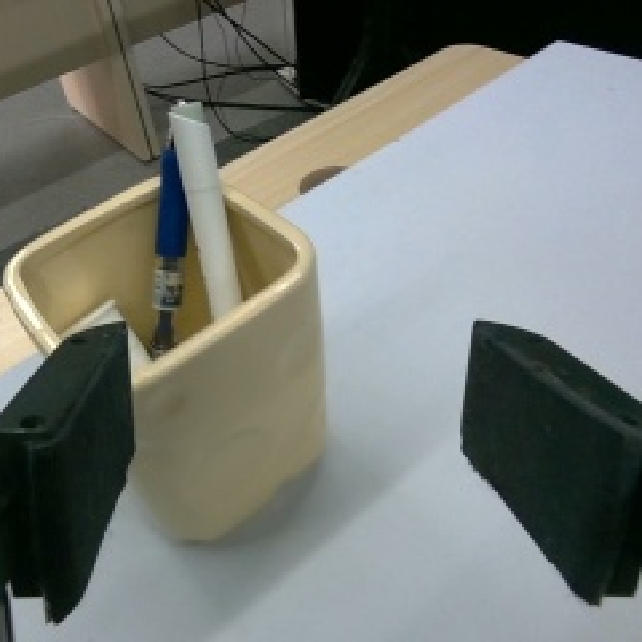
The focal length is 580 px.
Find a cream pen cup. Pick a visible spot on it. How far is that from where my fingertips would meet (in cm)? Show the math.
Where the fingertips would meet: at (300, 359), depth ≈ 11.4 cm
Cream pen cup: at (220, 389), depth ≈ 17.2 cm
Ahead = object depth − fingertip depth = 17.2 − 11.4 = 5.8 cm
Right of the fingertips ≈ -1.9 cm
Down from the fingertips ≈ 1.3 cm
Straight-line distance = √(ahead² + right² + down²) = √(5.8² + (-1.9)² + 1.3²) = 6.2 cm
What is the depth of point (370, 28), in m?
1.28
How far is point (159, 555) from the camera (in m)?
0.23
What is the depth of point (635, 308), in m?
0.29
